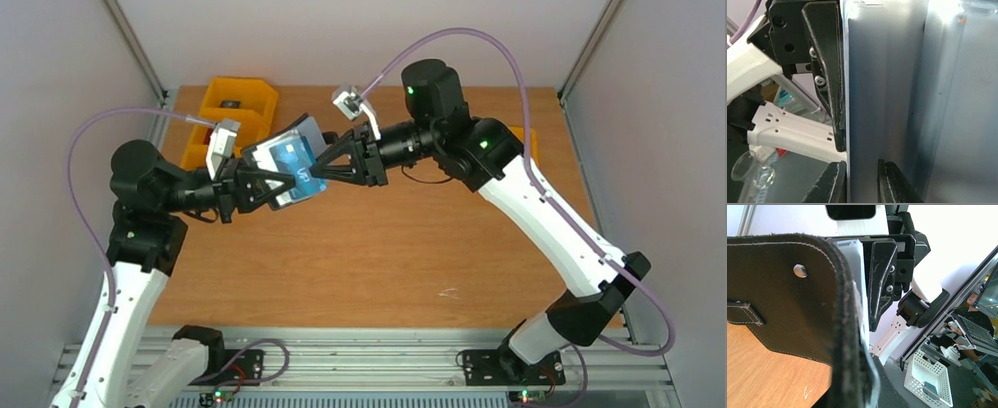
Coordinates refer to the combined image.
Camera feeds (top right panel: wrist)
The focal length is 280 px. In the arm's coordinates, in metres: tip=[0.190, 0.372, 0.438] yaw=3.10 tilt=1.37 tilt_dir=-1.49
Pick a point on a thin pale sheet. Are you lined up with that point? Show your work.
Thin pale sheet: at (862, 121)
Going straight down, the gripper lands at: (865, 178)
Error right in the image ≈ 0.011 m
Error up in the image ≈ 0.006 m
Image right, in the arm's axes = (cos(yaw), sin(yaw)) = (cos(3.10), sin(3.10)) = (-0.999, 0.042)
Image up, in the arm's axes = (-sin(yaw), cos(yaw)) = (-0.042, -0.999)
Move = error right × image right + error up × image up = 0.011 × (-0.999, 0.042) + 0.006 × (-0.042, -0.999) = (-0.011, -0.006) m
New position = tip + move = (0.190, 0.372) + (-0.011, -0.006) = (0.179, 0.366) m
Distance to move = √((-0.011)² + (-0.006)²) = 0.013 m
Lined up (within 0.02 m)? 0.013 < 0.02, so yes
